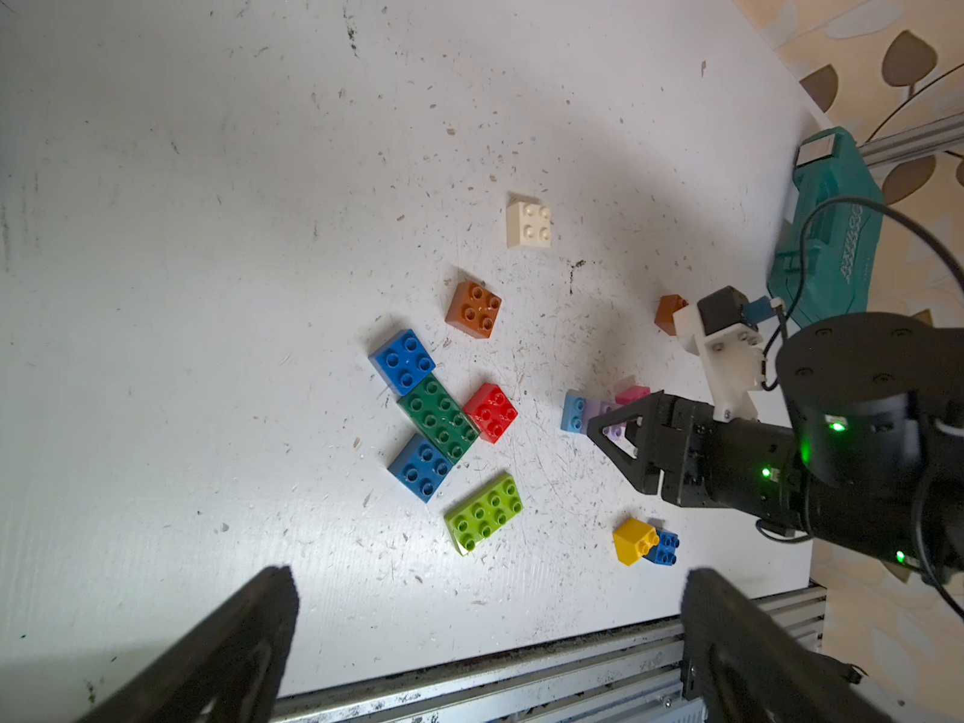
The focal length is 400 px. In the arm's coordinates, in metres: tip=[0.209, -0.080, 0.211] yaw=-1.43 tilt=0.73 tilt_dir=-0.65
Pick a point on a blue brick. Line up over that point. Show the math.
Blue brick: at (401, 359)
Where the gripper would land: (325, 448)
Gap right in the picture ≈ 0.044 m
Gap up in the picture ≈ 0.054 m
Picture right, in the arm's axes = (cos(yaw), sin(yaw)) = (cos(-1.43), sin(-1.43)) = (0.140, -0.990)
Picture up, in the arm's axes = (-sin(yaw), cos(yaw)) = (0.990, 0.140)
Move = gap right * picture right + gap up * picture up = 0.044 * (0.140, -0.990) + 0.054 * (0.990, 0.140) = (0.060, -0.036) m
Target = tip + move = (0.209, -0.080) + (0.060, -0.036) = (0.269, -0.116) m
Distance to move = sqrt(0.060^2 + (-0.036)^2) = 0.070 m
Lined up before the move (within 0.02 m)? 0.070 >= 0.02, so no
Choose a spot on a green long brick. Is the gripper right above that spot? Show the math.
Green long brick: at (493, 505)
Where the gripper would land: (325, 448)
Gap right in the picture ≈ 0.124 m
Gap up in the picture ≈ -0.053 m
Picture right, in the arm's axes = (cos(yaw), sin(yaw)) = (cos(-1.43), sin(-1.43)) = (0.140, -0.990)
Picture up, in the arm's axes = (-sin(yaw), cos(yaw)) = (0.990, 0.140)
Move = gap right * picture right + gap up * picture up = 0.124 * (0.140, -0.990) + (-0.053) * (0.990, 0.140) = (-0.035, -0.130) m
Target = tip + move = (0.209, -0.080) + (-0.035, -0.130) = (0.174, -0.210) m
Distance to move = sqrt((-0.035)^2 + (-0.130)^2) = 0.135 m
Lined up (within 0.02 m)? 0.135 >= 0.02, so no
